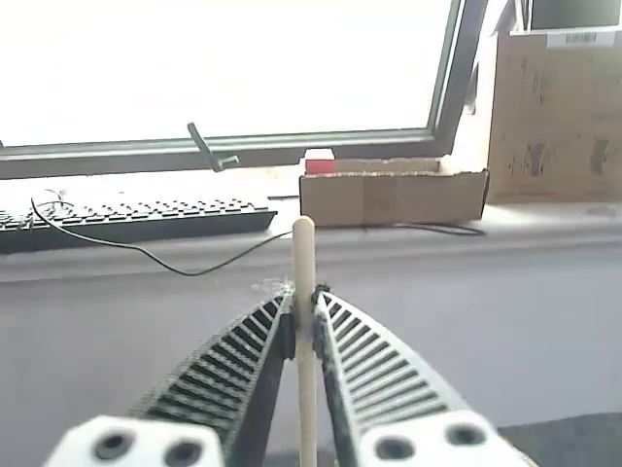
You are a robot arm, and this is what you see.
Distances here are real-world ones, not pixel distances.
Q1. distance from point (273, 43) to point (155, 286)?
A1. 43.1 cm

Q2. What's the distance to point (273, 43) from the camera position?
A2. 68.1 cm

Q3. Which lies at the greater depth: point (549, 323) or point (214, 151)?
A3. Point (214, 151)

